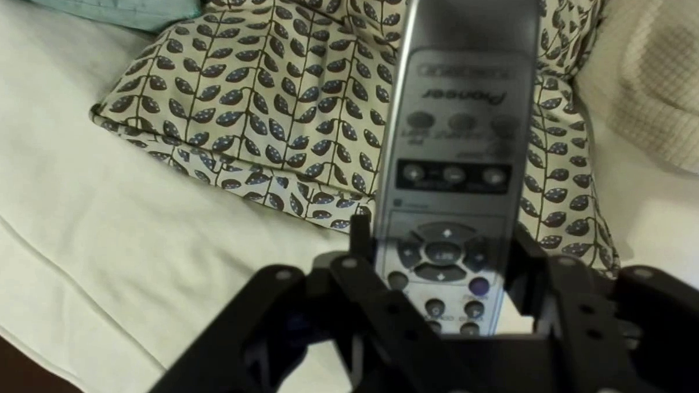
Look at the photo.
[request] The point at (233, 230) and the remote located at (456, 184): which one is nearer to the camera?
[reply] It's the remote located at (456, 184).
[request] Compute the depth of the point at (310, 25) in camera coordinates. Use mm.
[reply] Its depth is about 396 mm.
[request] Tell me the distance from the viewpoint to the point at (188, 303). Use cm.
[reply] About 35.9 cm.
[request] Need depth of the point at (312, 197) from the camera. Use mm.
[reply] Roughly 384 mm from the viewpoint.
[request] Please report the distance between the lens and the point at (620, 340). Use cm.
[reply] Somewhere near 8.6 cm.
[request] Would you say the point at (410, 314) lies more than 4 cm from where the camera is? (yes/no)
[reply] yes
